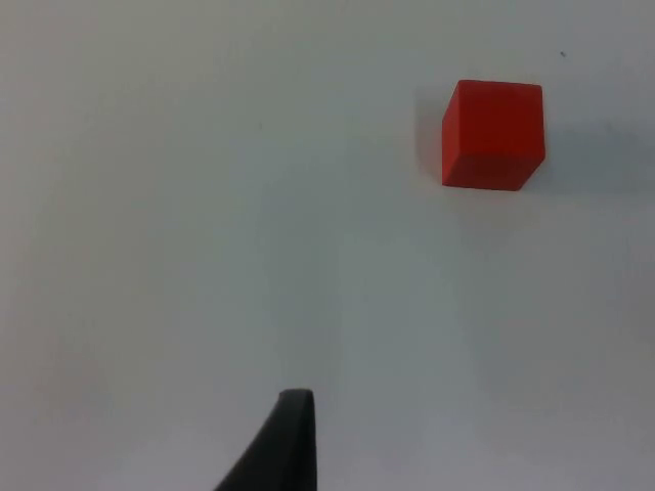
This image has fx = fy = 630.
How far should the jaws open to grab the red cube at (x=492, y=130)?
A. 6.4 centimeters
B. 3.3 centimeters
A
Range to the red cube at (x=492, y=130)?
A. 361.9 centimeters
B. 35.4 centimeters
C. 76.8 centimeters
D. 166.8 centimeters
B
